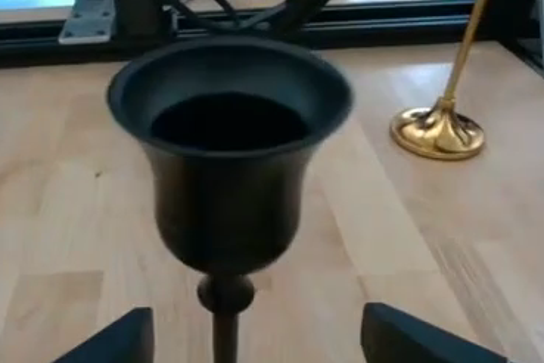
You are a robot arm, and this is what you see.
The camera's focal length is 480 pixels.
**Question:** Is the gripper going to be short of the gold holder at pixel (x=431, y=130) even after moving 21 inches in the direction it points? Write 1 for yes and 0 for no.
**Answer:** 0

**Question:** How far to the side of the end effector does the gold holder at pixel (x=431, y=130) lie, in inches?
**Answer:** right by 5.9 inches

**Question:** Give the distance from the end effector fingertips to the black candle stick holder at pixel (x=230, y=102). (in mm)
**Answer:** 53 millimetres

